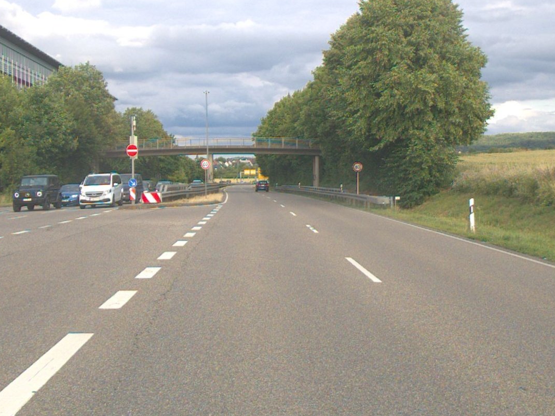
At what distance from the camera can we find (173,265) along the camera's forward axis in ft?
48.9

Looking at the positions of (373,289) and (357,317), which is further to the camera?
(373,289)

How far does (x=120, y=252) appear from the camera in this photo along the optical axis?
17510mm

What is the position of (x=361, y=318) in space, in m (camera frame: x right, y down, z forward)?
(0.94, 1.17, 9.37)

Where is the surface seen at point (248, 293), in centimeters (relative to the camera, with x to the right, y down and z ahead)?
(-38, 110, 1133)

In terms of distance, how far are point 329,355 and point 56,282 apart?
6.23 m

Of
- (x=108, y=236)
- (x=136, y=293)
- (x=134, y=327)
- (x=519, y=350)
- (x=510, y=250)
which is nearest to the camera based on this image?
(x=519, y=350)

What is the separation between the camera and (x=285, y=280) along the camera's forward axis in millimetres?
12774

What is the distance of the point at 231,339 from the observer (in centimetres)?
810

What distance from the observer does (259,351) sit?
7.59 metres

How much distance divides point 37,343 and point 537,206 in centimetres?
2565

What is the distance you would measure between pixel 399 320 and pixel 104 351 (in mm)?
3327

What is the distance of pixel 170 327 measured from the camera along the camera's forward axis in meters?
8.67

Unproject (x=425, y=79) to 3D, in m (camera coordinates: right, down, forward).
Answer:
(8.09, -6.72, 45.73)

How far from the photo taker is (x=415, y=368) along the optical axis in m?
6.91

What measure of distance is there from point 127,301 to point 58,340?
2493 mm

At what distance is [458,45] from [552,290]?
129ft

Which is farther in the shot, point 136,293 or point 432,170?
point 432,170

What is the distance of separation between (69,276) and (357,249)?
7.48 m

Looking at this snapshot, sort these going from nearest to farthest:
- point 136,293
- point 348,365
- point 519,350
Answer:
point 348,365 → point 519,350 → point 136,293

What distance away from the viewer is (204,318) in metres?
9.38

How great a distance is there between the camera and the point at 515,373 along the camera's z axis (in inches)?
268

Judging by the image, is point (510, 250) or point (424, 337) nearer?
point (424, 337)
